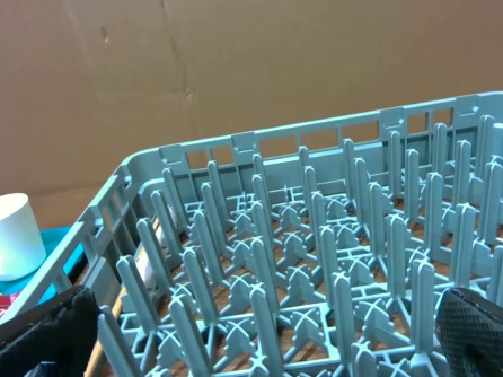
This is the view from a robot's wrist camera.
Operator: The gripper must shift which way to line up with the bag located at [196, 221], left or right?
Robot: Bag not found
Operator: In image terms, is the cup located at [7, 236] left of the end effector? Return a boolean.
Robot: True
